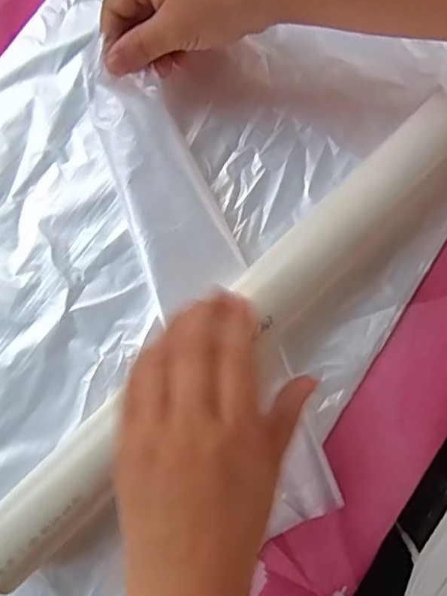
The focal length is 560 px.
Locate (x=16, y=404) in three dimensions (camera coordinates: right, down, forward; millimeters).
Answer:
(-120, 61, 335)

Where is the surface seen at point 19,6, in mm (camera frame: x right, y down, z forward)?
(-141, -203, 382)

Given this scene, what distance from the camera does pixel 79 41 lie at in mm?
363

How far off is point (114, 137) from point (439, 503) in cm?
29.3

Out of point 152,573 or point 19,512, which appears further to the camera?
point 19,512

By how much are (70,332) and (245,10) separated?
0.21 m

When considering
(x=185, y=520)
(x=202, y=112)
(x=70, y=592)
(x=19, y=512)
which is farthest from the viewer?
(x=202, y=112)

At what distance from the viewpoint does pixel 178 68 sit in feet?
1.14

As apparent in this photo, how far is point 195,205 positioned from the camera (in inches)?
13.25

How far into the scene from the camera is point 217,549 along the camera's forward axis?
0.24 meters

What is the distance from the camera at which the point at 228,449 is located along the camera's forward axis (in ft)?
0.78

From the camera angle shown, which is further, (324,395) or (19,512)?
(324,395)

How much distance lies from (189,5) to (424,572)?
34.8cm

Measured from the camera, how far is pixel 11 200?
0.35 meters

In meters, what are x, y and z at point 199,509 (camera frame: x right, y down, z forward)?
(-0.009, 0.085, 0.234)

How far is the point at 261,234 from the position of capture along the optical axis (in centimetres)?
34.5

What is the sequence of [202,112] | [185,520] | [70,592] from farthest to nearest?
[202,112] → [70,592] → [185,520]

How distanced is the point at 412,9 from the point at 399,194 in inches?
3.99

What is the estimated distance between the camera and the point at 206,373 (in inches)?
9.46

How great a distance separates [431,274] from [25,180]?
0.26 m

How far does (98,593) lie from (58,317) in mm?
154

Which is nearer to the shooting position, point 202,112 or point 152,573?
point 152,573

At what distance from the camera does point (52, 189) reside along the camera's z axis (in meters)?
0.35
